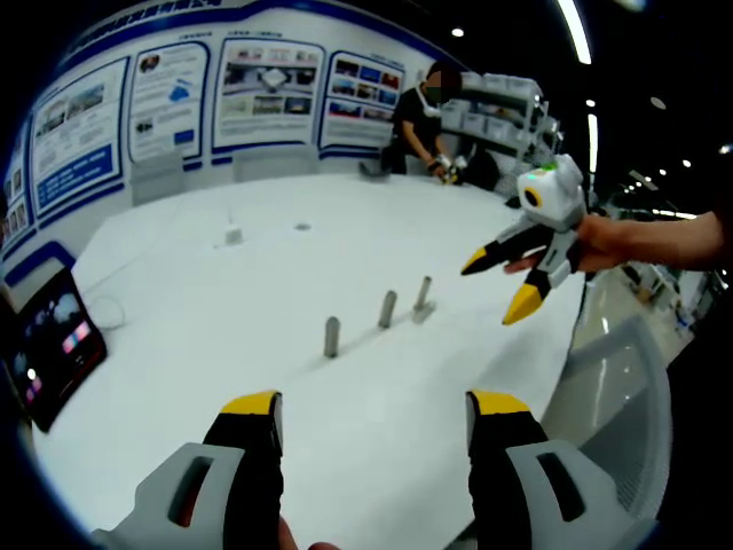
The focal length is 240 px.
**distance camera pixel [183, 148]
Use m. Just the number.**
1.29

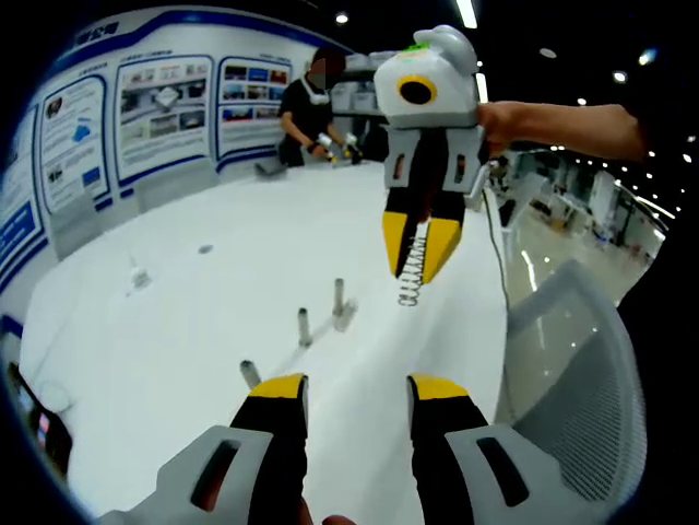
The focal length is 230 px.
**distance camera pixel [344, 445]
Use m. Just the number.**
0.17

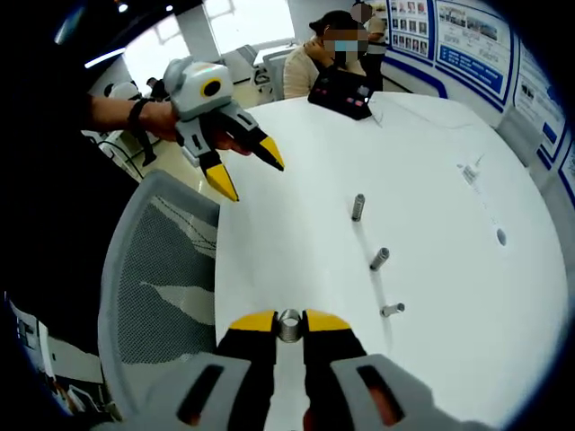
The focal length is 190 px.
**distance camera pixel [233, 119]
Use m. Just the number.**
0.21

